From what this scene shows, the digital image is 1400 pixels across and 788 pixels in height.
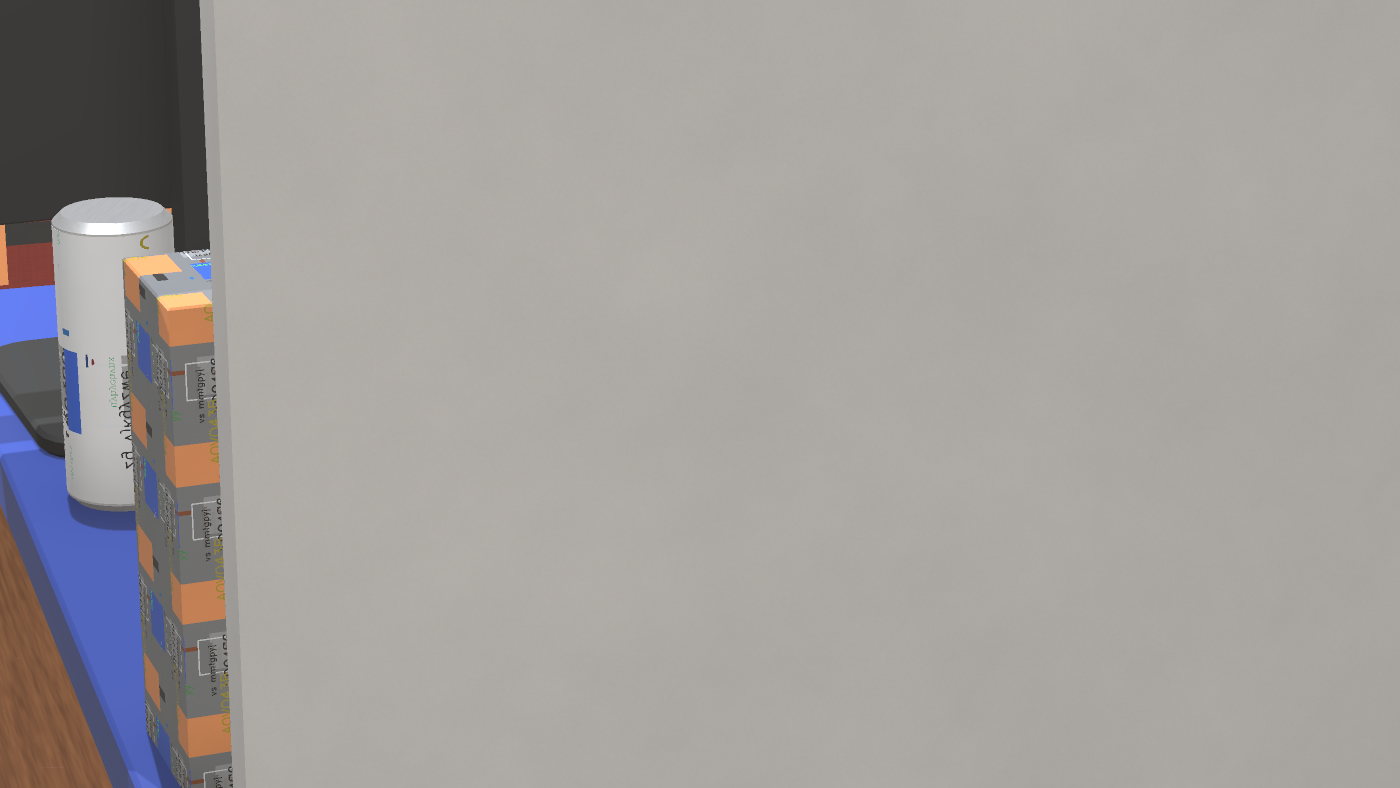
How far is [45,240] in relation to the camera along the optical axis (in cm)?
405.8

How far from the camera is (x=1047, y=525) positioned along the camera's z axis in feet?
3.091

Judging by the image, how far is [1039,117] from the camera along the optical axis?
0.901 meters

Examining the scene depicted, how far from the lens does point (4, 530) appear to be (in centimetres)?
337.8

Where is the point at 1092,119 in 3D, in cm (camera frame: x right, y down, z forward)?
(11.1, -7.8, 90.7)

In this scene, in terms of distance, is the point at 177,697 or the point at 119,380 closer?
the point at 177,697

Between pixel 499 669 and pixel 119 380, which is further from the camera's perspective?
pixel 119 380

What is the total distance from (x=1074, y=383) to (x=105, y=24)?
737 millimetres

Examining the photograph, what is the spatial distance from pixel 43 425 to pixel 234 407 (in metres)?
0.701

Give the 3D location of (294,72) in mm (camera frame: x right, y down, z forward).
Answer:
(-104, -83, 826)

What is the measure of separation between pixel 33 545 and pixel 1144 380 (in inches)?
25.19

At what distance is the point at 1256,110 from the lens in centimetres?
92.3

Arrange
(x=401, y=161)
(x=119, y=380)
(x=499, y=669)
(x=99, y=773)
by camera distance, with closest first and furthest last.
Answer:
(x=401, y=161)
(x=499, y=669)
(x=119, y=380)
(x=99, y=773)

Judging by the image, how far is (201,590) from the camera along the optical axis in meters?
1.131

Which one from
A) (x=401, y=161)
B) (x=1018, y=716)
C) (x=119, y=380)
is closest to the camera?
(x=401, y=161)

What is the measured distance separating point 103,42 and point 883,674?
0.727m

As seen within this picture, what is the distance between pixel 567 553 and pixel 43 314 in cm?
89.8

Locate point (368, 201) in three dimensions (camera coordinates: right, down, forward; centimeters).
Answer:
(-8.7, -5.1, 84.3)

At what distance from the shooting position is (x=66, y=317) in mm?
1417

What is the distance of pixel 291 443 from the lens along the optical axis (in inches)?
33.73

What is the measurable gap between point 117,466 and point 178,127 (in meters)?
0.191

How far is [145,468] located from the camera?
3.809 ft

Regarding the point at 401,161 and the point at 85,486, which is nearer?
the point at 401,161
